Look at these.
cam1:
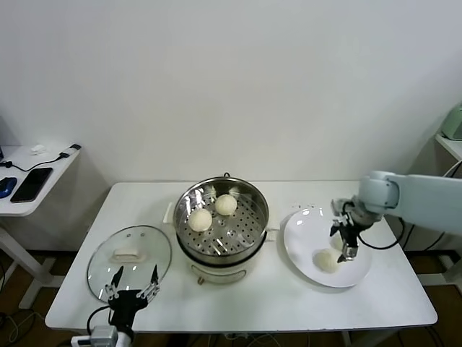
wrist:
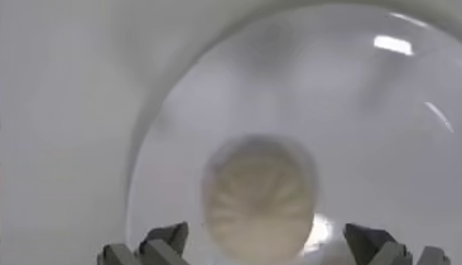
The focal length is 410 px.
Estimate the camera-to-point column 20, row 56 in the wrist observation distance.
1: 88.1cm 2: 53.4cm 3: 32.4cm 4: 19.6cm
3
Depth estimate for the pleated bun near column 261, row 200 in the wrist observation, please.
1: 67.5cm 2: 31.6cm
2
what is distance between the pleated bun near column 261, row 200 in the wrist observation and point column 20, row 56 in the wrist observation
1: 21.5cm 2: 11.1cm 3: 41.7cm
1
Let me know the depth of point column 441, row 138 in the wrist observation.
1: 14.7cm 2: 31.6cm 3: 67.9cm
2
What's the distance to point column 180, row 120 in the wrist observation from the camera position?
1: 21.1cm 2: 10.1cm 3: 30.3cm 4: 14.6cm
3
